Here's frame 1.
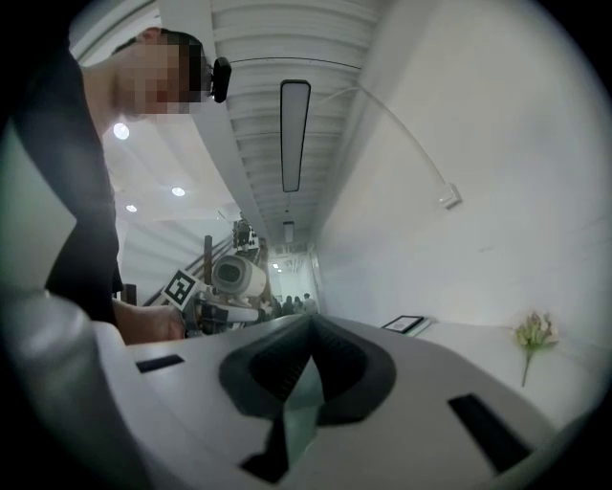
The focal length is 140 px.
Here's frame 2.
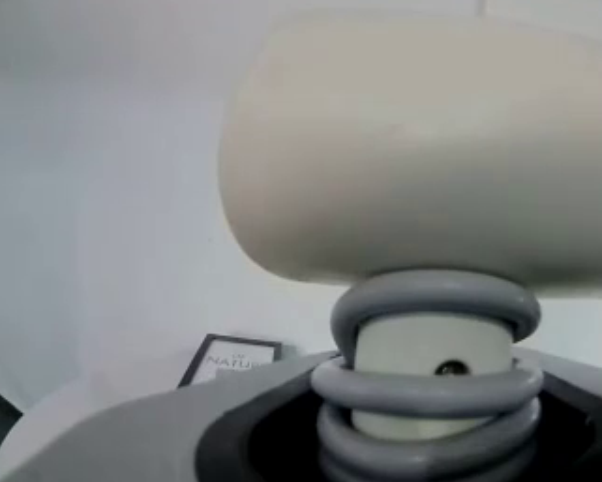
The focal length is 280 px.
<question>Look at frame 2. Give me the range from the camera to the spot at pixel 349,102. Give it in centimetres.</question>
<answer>6 cm</answer>
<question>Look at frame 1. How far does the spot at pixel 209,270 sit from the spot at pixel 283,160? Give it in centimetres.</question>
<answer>313 cm</answer>
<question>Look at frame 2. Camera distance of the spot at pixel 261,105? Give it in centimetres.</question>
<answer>7 cm</answer>
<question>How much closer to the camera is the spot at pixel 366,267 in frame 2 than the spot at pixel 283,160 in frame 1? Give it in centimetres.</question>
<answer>118 cm</answer>
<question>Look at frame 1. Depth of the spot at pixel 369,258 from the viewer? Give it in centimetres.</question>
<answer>127 cm</answer>
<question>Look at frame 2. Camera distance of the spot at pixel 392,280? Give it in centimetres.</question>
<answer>7 cm</answer>
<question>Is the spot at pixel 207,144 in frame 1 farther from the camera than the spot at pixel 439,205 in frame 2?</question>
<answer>yes</answer>
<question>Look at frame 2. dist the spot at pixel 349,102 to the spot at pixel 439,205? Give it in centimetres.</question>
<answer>3 cm</answer>
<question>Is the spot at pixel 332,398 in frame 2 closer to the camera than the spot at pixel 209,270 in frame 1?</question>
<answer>yes</answer>
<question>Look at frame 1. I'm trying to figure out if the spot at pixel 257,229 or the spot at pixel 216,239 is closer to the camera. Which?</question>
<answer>the spot at pixel 257,229</answer>
